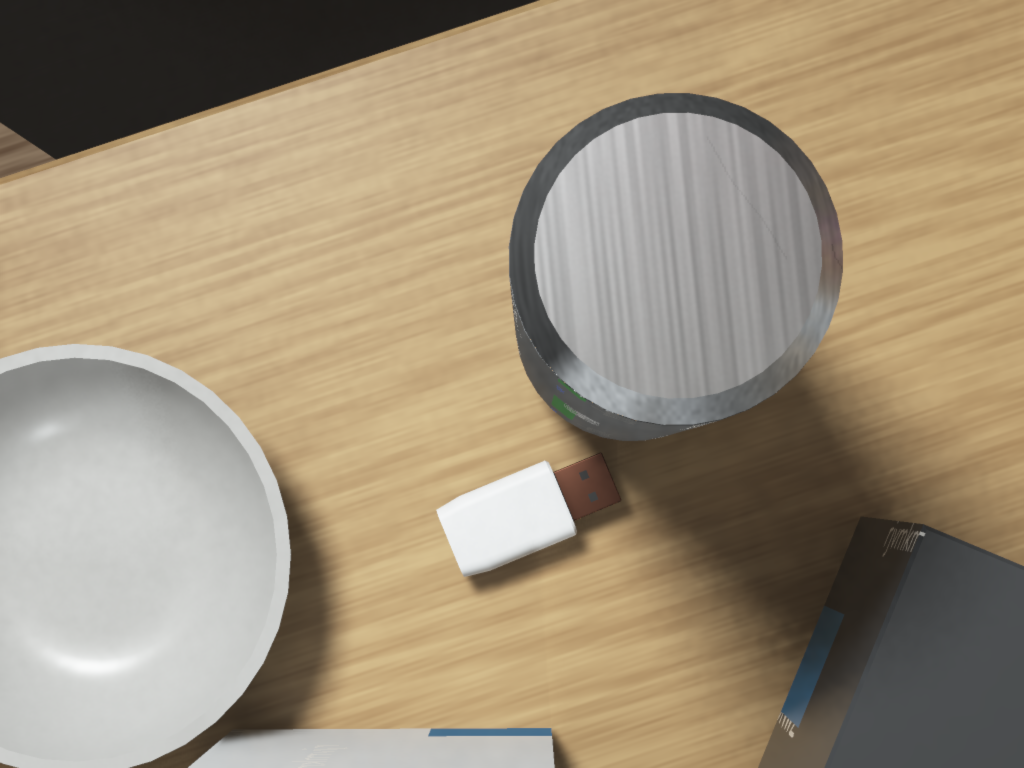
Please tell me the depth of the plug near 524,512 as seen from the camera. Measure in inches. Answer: 15.7 inches.
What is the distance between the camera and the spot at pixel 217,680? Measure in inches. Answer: 15.3 inches.
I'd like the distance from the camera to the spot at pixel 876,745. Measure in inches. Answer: 13.4 inches.
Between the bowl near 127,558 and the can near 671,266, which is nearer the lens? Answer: The can.
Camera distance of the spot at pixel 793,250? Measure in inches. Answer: 10.9 inches.
